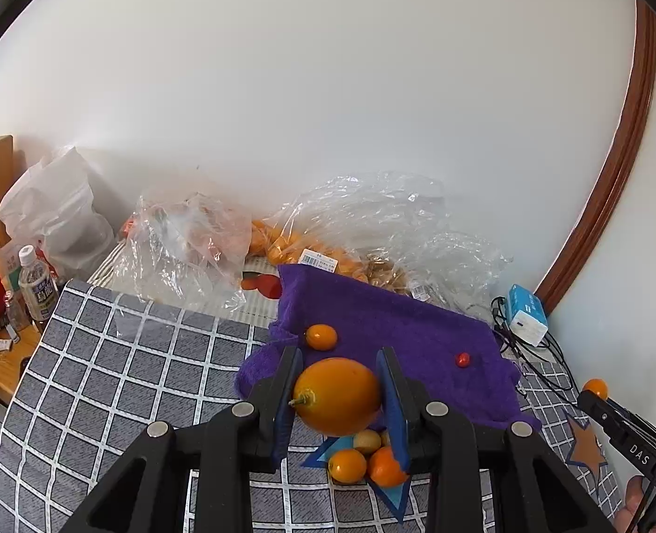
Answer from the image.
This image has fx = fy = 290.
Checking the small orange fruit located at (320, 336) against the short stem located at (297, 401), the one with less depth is the short stem.
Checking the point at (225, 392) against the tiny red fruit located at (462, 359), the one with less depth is the point at (225, 392).
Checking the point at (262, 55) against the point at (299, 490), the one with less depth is the point at (299, 490).
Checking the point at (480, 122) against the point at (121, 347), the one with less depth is the point at (121, 347).
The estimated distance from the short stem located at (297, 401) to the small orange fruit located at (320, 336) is 23 cm.
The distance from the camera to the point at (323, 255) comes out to 44 cm.
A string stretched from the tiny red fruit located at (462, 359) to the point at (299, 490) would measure 29 cm.
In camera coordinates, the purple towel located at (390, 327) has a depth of 41 cm.
